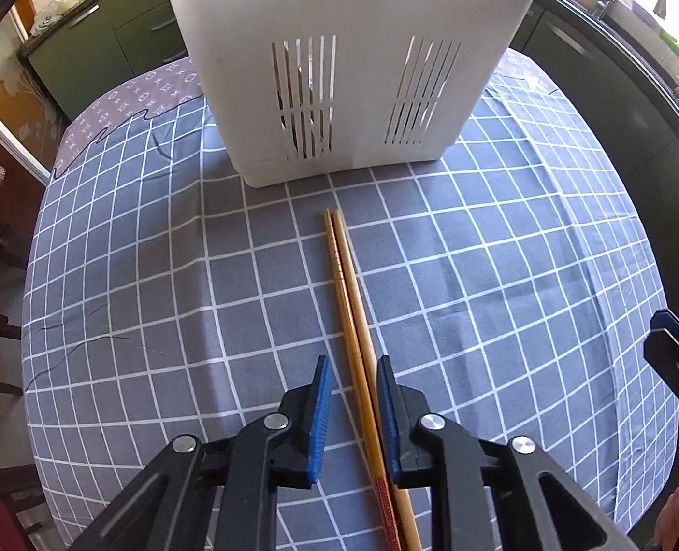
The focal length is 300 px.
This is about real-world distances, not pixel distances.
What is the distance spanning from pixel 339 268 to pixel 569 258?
0.533 ft

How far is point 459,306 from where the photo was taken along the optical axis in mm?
151

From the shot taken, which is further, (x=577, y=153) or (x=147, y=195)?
(x=577, y=153)

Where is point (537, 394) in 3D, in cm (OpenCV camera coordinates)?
(11.7, 6.9, 13.7)

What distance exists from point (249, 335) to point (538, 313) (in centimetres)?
16.8

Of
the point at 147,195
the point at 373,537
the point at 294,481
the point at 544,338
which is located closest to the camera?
the point at 294,481

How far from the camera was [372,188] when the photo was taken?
0.172 meters

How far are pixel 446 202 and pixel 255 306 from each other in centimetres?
12.7

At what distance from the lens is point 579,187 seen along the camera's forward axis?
18.8 centimetres

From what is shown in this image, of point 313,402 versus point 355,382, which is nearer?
point 313,402

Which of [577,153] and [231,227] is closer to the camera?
[231,227]

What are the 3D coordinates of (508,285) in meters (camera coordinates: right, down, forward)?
(0.100, 0.005, 0.157)

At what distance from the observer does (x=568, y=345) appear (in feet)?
0.479

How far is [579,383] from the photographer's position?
138 mm

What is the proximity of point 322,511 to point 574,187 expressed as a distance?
0.975ft

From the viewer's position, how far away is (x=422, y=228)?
0.165 metres

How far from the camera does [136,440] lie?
12.1 cm

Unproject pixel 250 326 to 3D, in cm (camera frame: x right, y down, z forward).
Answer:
(-4.5, 2.5, 14.5)

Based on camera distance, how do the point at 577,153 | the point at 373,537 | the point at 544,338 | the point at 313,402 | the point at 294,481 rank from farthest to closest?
the point at 577,153
the point at 544,338
the point at 373,537
the point at 313,402
the point at 294,481

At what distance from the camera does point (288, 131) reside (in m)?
0.129

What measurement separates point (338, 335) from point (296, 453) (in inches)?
3.14

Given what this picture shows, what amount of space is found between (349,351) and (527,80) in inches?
13.85

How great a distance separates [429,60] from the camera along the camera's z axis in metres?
0.098
